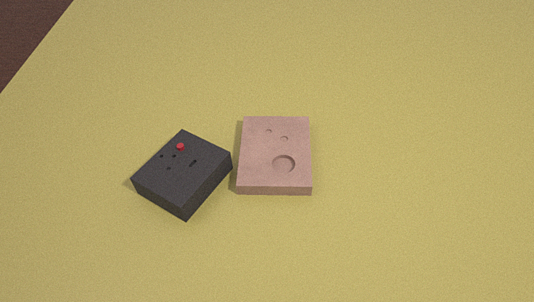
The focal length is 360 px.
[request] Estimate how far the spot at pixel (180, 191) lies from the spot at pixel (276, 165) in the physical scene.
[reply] Approx. 6.4 inches.
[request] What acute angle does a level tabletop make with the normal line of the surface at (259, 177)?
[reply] Approx. 90 deg.
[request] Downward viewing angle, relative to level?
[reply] Approx. 50 deg.
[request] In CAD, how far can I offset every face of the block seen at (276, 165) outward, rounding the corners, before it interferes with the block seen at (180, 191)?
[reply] Approx. 0.5 inches.
